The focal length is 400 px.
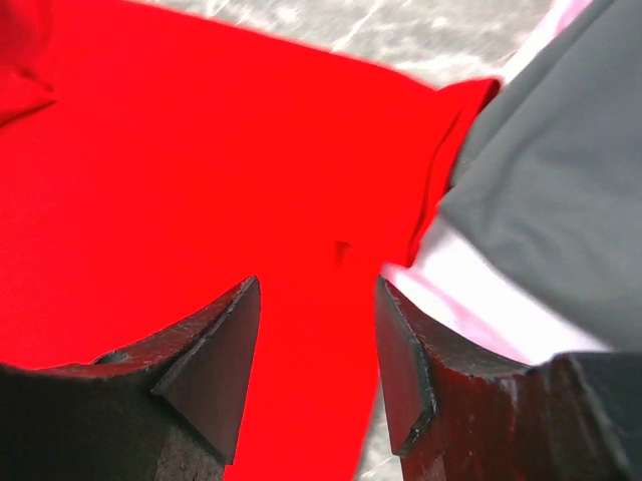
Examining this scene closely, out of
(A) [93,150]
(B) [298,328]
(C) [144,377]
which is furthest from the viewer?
(A) [93,150]

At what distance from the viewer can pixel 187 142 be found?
30.4 centimetres

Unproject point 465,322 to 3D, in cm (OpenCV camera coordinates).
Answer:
(7.5, 4.6, 21.4)

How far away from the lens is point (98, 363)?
0.073 meters

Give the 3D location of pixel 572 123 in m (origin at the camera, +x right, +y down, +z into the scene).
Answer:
(0.107, -0.050, 0.172)

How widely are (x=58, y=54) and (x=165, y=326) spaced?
0.899 feet

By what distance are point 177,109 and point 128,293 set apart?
0.152 metres

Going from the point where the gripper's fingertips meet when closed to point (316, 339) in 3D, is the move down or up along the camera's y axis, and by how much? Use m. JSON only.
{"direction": "down", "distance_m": 0.048}

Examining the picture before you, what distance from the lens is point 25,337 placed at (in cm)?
35.6

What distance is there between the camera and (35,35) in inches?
14.64

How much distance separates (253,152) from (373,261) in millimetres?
119

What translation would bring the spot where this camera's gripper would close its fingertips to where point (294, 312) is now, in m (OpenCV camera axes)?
(-0.018, 0.031, 0.117)

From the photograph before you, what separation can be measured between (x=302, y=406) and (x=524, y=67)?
9.47 inches

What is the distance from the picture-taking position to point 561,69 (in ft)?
0.577

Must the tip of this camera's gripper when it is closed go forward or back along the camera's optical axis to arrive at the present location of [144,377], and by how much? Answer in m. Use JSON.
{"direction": "back", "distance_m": 0.089}

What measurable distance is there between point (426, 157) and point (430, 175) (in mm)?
10

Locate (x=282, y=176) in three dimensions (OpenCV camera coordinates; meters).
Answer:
(-0.032, -0.043, 0.273)

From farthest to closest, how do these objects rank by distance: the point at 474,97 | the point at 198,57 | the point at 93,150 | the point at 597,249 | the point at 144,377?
the point at 93,150 → the point at 198,57 → the point at 474,97 → the point at 597,249 → the point at 144,377

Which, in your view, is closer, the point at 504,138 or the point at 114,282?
the point at 504,138

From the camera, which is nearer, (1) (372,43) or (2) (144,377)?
(2) (144,377)

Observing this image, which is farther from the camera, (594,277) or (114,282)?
(114,282)

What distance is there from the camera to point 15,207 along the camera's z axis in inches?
14.70

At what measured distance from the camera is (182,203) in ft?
1.001

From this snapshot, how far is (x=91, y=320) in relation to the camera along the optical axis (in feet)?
1.083

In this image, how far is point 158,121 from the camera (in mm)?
315

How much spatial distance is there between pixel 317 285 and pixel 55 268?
253 millimetres

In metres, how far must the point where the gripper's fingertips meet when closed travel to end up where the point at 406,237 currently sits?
0.070
